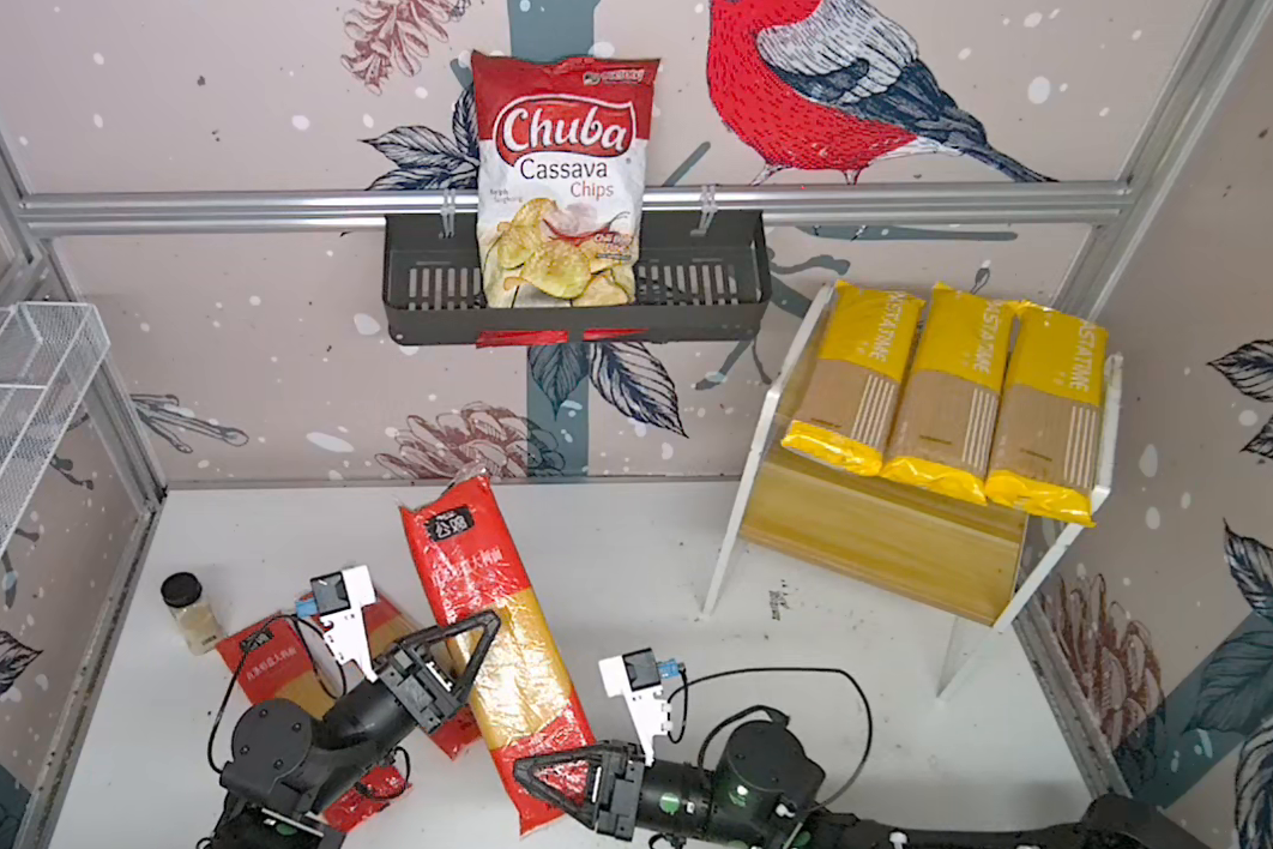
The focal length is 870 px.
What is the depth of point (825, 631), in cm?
107.9
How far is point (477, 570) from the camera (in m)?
0.722
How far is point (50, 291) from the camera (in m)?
0.992
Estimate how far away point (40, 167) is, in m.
0.927
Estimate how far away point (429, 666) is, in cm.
66.0
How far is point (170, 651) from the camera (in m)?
1.054
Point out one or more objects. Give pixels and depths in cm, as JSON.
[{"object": "Chuba cassava chips bag", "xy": [559, 200], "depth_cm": 87.8}, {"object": "spice jar black lid", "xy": [180, 590], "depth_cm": 100.1}, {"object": "black hanging wire basket", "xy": [705, 276], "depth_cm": 96.2}, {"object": "wooden two-tier shelf", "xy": [874, 528], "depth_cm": 98.9}]
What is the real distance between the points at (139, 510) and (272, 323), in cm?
37.7
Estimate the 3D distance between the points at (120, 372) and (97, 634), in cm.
34.3
